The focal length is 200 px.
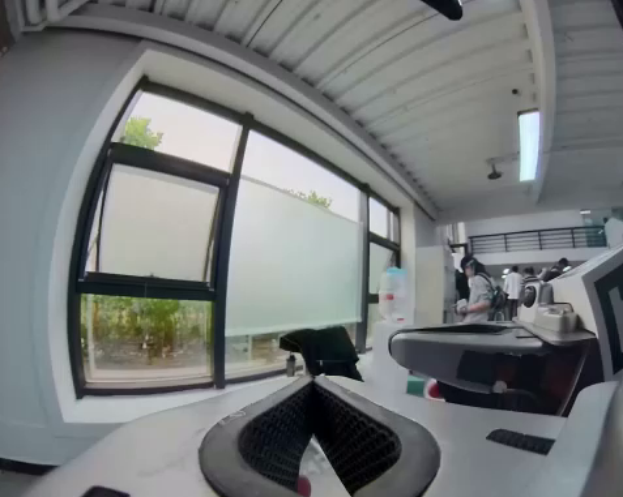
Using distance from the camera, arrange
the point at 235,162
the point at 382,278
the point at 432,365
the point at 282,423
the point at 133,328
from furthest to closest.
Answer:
the point at 382,278 > the point at 235,162 > the point at 133,328 > the point at 432,365 > the point at 282,423

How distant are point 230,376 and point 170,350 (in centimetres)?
46.2

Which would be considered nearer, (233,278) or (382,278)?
(233,278)

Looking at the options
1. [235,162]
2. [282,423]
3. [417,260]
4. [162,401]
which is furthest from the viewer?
[417,260]

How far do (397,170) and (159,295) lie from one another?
2845mm

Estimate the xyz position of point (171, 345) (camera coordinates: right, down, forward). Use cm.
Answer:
(-92.8, 60.6, 103.4)

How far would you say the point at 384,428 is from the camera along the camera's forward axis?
0.169 feet

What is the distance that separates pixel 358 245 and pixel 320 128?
53.42 inches

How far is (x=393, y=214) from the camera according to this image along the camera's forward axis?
315.8 centimetres

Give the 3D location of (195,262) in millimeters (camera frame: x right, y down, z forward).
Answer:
(-796, 80, 1239)

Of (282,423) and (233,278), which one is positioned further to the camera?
(233,278)

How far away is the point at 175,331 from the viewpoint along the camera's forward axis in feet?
3.514

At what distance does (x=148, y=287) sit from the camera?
3.131ft

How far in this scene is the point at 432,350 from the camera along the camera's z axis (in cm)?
9.9

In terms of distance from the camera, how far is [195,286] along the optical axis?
3.733 feet

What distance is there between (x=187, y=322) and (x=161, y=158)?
1126mm

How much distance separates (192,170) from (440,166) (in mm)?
2915

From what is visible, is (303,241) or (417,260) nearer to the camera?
(303,241)

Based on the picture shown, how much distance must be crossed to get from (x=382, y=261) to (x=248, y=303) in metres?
1.980

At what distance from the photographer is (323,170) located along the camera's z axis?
2.190 metres

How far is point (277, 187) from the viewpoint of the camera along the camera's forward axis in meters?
1.734

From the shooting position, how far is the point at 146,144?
1077mm

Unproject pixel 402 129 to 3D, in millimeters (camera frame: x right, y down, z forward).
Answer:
(991, -1340, 1970)
